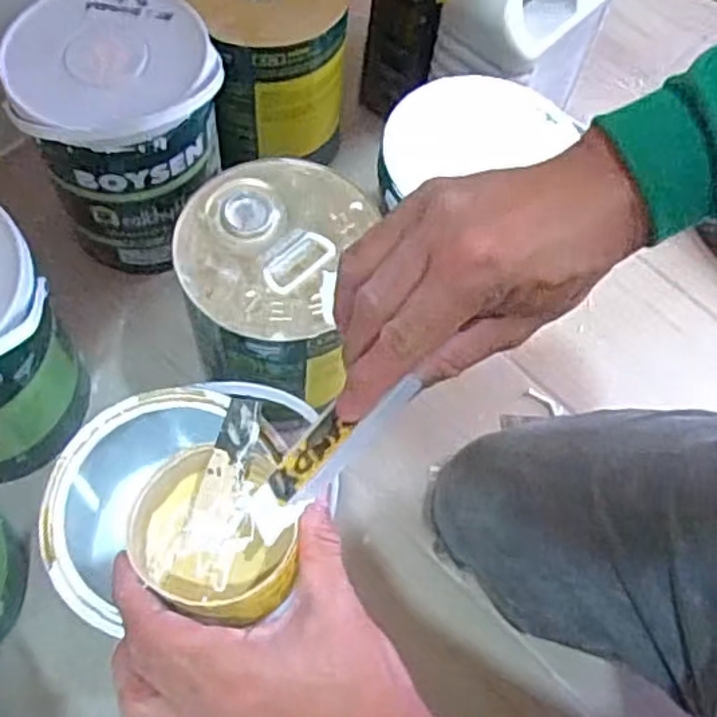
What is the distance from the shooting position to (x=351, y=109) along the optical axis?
98.9 centimetres

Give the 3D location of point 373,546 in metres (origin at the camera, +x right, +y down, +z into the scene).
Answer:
(0.013, 0.166, 0.683)

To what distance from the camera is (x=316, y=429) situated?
0.36 meters

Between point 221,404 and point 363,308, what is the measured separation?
0.695ft

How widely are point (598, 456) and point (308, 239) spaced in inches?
10.40

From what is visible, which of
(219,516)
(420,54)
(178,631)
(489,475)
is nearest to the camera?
(178,631)

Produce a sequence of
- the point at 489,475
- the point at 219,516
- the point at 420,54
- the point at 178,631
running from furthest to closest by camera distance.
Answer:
the point at 420,54, the point at 489,475, the point at 219,516, the point at 178,631

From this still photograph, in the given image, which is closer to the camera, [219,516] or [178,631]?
[178,631]

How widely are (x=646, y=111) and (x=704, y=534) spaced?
266 mm

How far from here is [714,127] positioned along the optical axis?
33.7 centimetres

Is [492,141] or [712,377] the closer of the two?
[492,141]

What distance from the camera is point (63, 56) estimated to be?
25.03 inches

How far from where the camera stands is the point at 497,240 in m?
0.31

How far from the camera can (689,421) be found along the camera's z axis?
536mm

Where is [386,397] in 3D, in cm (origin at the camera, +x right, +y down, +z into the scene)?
(1.2, 1.7, 34.3)

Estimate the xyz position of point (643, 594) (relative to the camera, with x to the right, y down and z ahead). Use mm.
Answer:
(183, 151, 502)

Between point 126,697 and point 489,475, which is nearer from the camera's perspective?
point 126,697

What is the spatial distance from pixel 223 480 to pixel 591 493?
0.26m

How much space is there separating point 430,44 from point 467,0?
0.09 metres

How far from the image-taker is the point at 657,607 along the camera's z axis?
19.51 inches

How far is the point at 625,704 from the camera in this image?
0.64 metres

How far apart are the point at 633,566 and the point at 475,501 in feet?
0.39

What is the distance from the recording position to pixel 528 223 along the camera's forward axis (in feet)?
1.05
